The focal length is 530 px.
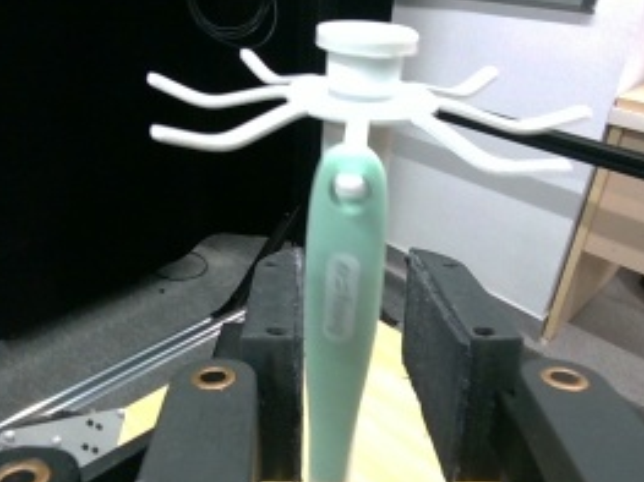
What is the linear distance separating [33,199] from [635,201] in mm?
1500

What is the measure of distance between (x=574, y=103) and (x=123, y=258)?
129.8cm

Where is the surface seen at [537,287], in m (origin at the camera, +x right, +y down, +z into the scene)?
(0.642, 0.140, 1.595)

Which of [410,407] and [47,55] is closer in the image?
[410,407]

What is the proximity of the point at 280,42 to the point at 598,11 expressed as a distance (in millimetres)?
799

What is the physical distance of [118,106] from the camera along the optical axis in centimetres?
135.1

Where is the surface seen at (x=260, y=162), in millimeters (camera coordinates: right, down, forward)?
(-208, -264, 1813)

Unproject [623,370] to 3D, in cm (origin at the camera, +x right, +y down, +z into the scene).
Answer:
(88.1, 38.1, 155.8)

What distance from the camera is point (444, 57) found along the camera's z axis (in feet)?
5.067

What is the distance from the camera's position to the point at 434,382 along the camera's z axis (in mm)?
86

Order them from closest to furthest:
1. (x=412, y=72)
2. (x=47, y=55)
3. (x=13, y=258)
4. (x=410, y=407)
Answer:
(x=410, y=407)
(x=47, y=55)
(x=13, y=258)
(x=412, y=72)

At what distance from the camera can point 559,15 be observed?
50.99 inches

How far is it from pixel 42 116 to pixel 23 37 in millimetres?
175

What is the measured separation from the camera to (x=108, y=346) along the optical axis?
60.57 inches

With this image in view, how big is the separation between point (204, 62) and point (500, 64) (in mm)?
801

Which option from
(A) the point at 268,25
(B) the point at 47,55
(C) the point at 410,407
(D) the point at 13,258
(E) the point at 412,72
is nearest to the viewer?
(C) the point at 410,407

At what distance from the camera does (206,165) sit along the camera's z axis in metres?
1.656

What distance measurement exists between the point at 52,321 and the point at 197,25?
0.984 meters

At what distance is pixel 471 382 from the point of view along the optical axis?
74 millimetres

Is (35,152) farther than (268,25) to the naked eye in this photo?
No

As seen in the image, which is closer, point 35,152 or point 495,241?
point 35,152

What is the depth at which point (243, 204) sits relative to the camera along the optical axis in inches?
73.54

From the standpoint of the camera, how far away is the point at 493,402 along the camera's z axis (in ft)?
0.246
